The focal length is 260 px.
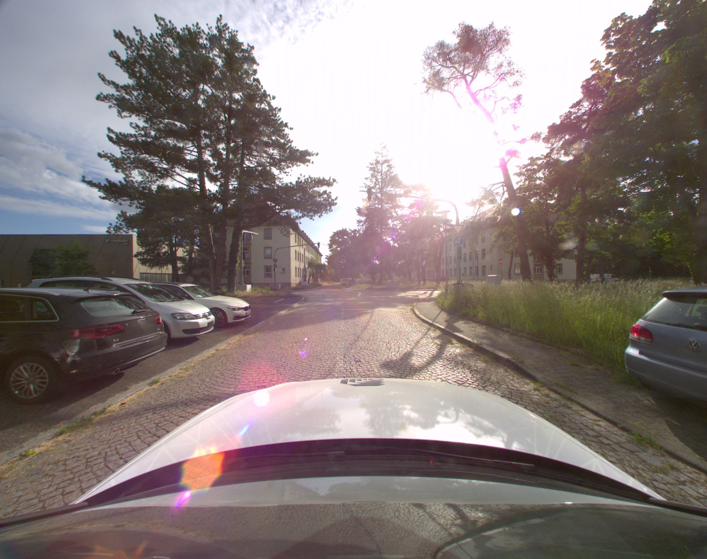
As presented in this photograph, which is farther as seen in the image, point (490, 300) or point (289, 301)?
point (289, 301)

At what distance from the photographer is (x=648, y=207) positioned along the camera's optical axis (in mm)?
15527

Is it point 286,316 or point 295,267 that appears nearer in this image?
point 286,316

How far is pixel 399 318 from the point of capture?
34.8ft

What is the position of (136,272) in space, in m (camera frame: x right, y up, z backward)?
(-41.14, 0.99, -48.95)

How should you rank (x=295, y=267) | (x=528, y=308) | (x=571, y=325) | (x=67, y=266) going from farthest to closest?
(x=295, y=267) > (x=67, y=266) > (x=528, y=308) > (x=571, y=325)

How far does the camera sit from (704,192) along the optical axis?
14.3 m

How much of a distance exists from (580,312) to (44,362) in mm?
9767

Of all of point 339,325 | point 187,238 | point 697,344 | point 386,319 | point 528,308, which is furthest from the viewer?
point 187,238

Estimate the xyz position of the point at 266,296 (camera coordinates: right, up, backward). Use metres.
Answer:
(-7.61, -1.49, -22.00)

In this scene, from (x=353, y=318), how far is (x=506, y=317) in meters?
5.29

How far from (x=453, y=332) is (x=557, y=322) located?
243cm

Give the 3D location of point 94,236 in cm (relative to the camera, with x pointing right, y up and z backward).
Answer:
(-4768, 746, -4784)

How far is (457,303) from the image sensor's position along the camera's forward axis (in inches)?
435

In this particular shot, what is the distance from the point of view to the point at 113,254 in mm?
47848

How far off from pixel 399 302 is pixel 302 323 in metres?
9.78

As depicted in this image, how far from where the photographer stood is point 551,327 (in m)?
5.89

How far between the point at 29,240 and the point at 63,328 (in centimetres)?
7028

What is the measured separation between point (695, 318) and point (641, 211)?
1898 centimetres

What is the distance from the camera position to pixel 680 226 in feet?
48.9

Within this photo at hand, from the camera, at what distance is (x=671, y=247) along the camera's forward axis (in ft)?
52.2

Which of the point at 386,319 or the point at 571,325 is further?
the point at 386,319

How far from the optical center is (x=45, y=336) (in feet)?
11.2
